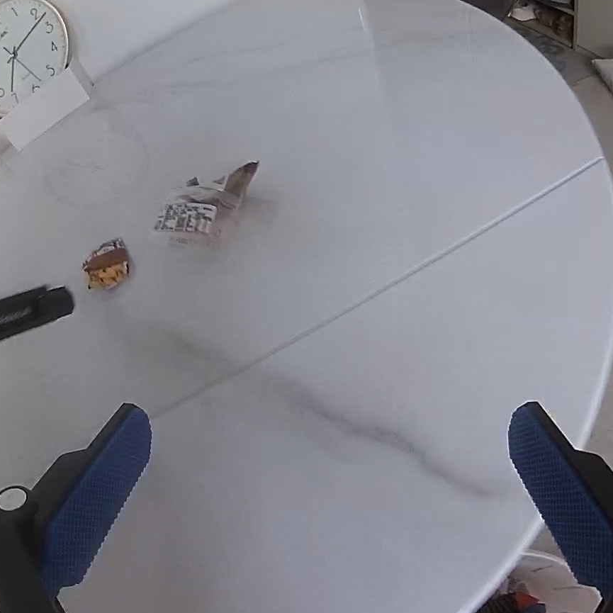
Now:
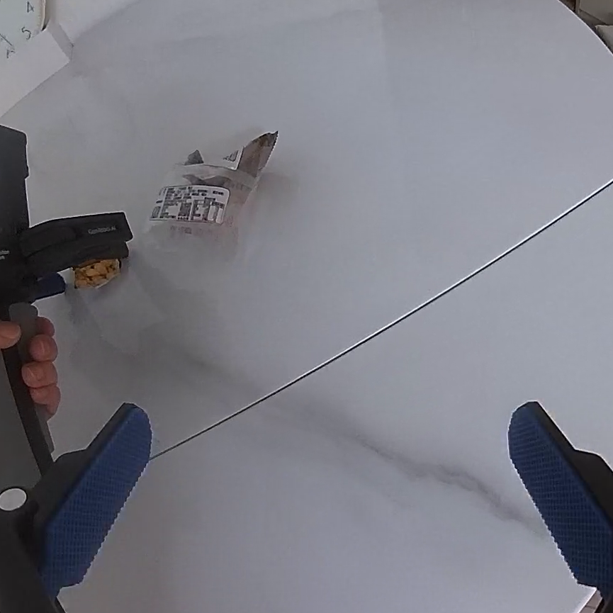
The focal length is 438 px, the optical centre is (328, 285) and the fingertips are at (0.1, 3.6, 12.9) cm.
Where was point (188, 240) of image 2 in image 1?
[183, 248]
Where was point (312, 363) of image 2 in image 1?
[280, 343]
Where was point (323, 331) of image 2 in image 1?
[295, 319]
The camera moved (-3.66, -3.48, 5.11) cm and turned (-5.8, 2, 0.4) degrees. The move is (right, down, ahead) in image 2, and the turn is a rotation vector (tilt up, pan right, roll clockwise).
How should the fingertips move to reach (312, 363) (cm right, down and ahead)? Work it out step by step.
In image 1: (280, 343)
Lens distortion: small
Without the rotation = (280, 343) rotated by (5.8, -2, -0.4) degrees = (265, 299)
Disparity in y = 299 - 363 = -64 px
Pixels from centre = 299 - 285 = 14 px
Depth = (focal length × move down - pixels from centre × move ahead) / disparity = (438 × (-3.48) - 14 × 5.11) / (-64) = (-1524.24 - 71.54) / (-64) = -1595.78 / (-64) = 24.9 cm
Right of the camera = (x - centre x) × depth / focal length = (312 - 328) × 24.9 / 438 = -0.9 cm
Down from the camera = (y - centre y) × depth / focal length = (363 - 285) × 24.9 / 438 = 4.4 cm
From the fingertips = (right, down, depth) - fingertips = (-0.9, 4.4, 24.9) - (0.1, 3.6, 12.9) = (-1.0, 0.8, 12.0) cm
If I closed now, would that point be between the fingertips? no
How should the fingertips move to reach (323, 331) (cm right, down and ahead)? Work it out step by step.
In image 1: (295, 319)
Lens distortion: small
Without the rotation = (295, 319) rotated by (5.8, -2, -0.4) degrees = (280, 275)
Disparity in y = 275 - 331 = -56 px
Pixels from centre = 275 - 285 = -10 px
Depth = (focal length × move down - pixels from centre × move ahead) / disparity = (438 × (-3.48) - (-10) × 5.11) / (-56) = (-1524.24 - (-51.1)) / (-56) = -1473.14 / (-56) = 26.3 cm
Right of the camera = (x - centre x) × depth / focal length = (323 - 328) × 26.3 / 438 = -0.3 cm
Down from the camera = (y - centre y) × depth / focal length = (331 - 285) × 26.3 / 438 = 2.8 cm
From the fingertips = (right, down, depth) - fingertips = (-0.3, 2.8, 26.3) - (0.1, 3.6, 12.9) = (-0.4, -0.8, 13.4) cm
If I closed now, would that point be between the fingertips? no
